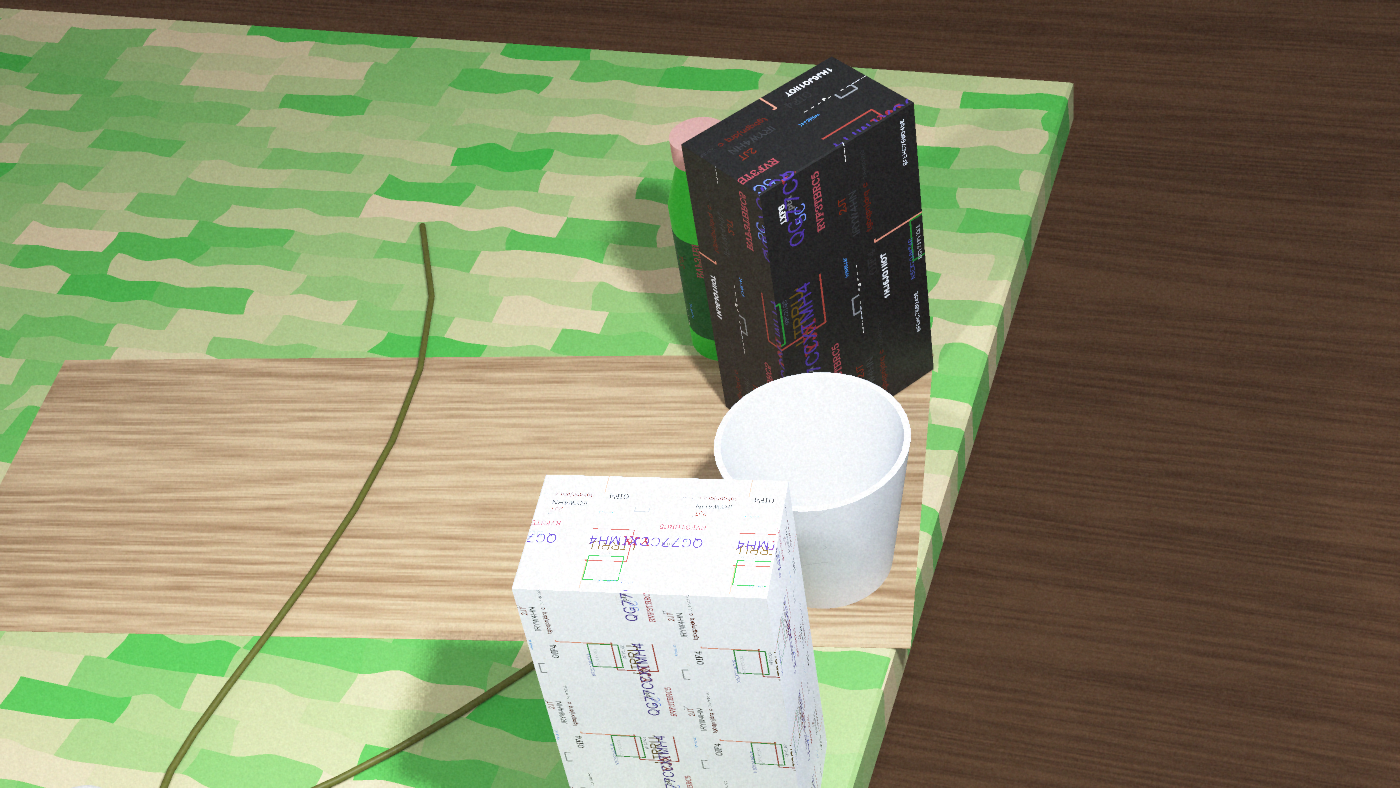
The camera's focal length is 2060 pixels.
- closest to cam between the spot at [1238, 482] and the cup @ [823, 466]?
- the cup @ [823, 466]
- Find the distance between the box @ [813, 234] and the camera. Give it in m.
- roughly 0.974 m
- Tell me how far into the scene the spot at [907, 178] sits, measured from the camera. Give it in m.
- roughly 0.999 m
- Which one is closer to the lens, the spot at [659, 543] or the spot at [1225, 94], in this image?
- the spot at [659, 543]
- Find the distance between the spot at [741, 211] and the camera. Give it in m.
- roughly 0.960 m
